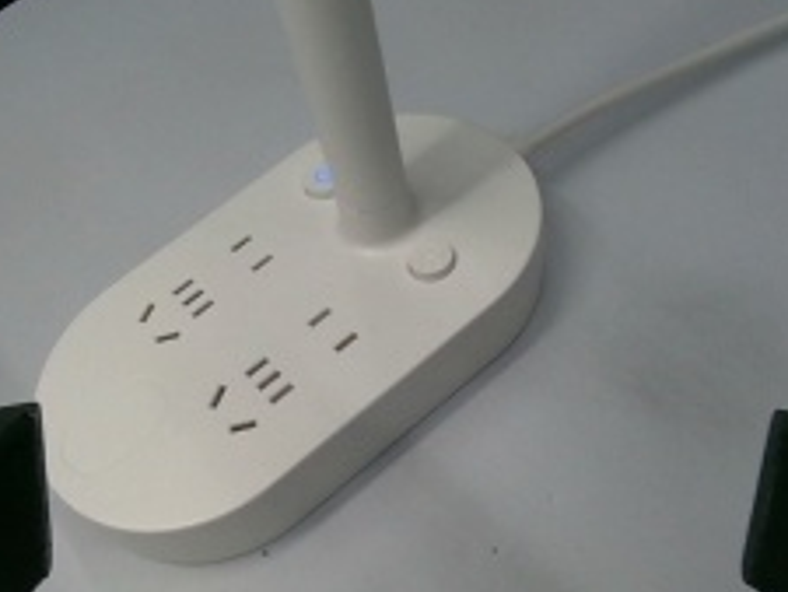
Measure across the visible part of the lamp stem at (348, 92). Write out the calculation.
True size ≈ 2.0 cm
Edge pixels: (312, 103), (386, 81)
Size in the image = √((386 - 312)² + (103 - 81)²) = 77 px
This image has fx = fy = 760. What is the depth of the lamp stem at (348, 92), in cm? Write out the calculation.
Depth = focal length · true size / size in the image = 760 · 2.0 / 77 = 19.7 cm
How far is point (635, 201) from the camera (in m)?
0.265
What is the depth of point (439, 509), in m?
0.223
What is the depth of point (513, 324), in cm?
23.7
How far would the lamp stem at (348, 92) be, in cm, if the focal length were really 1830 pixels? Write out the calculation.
Depth = focal length · true size / size in the image = 1830 · 2.0 / 77 = 47.5 cm
